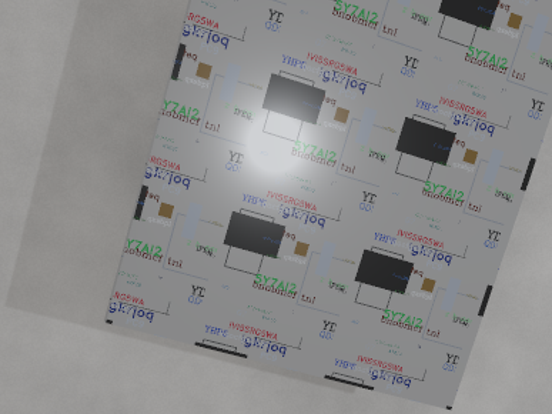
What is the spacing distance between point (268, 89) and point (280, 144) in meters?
0.021

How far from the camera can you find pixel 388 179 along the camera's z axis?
0.802 feet

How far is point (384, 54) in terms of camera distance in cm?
24.1

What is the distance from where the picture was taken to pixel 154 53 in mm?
258

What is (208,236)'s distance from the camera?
0.800ft

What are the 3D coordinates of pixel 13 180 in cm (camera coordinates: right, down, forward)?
(-10.4, -1.0, 26.1)

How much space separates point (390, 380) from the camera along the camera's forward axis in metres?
0.252

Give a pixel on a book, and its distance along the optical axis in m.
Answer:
[354, 134], 0.243 m

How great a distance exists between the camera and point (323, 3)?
0.782 ft

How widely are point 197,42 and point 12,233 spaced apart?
0.355 ft

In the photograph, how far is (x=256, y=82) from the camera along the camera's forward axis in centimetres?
24.0

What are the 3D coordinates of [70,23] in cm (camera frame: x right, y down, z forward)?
(-7.9, -7.1, 25.6)

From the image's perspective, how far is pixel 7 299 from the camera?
0.867ft
